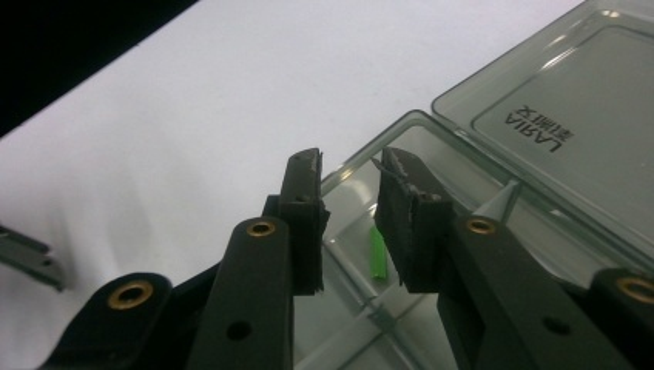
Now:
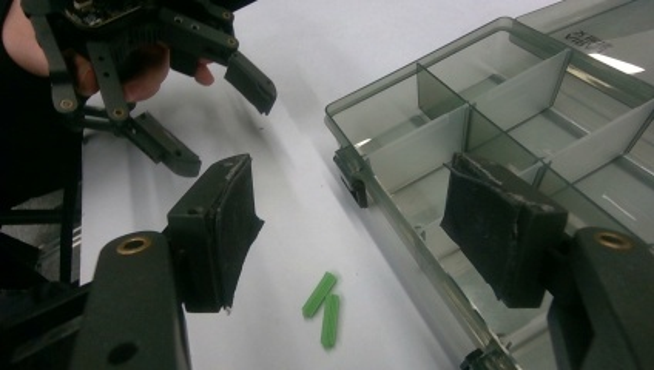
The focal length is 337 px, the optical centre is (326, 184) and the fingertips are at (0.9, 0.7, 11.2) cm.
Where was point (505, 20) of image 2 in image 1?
[415, 114]
